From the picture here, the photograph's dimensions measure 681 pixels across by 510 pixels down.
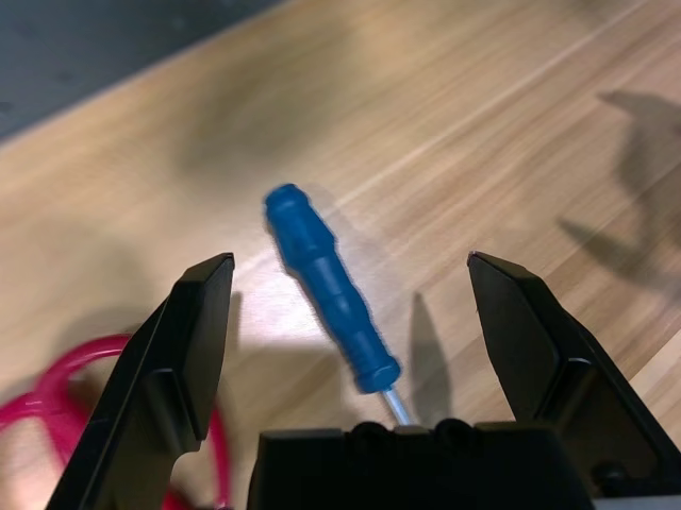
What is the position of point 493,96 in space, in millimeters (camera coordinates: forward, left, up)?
(198, -73, 77)

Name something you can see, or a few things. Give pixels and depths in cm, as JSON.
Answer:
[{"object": "red scissors", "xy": [47, 397], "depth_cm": 14.0}]

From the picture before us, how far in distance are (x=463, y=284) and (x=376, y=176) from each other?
2.36 inches

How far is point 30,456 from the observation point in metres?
0.148

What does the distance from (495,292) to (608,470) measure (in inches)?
2.05

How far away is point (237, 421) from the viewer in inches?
6.22

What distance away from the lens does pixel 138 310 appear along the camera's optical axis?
0.527 ft

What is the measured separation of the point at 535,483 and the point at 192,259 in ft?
0.469

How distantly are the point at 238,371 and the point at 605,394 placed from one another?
0.125 metres

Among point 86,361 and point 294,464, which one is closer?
point 294,464

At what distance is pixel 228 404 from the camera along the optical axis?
159 millimetres

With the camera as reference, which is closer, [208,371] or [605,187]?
[208,371]

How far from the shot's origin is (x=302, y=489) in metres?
0.054

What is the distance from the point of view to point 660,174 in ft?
0.652

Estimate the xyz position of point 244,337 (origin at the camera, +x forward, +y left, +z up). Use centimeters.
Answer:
(16.4, 3.8, -3.1)

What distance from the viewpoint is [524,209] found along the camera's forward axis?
0.614ft

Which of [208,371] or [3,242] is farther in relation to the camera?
[3,242]

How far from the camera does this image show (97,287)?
16.1 cm
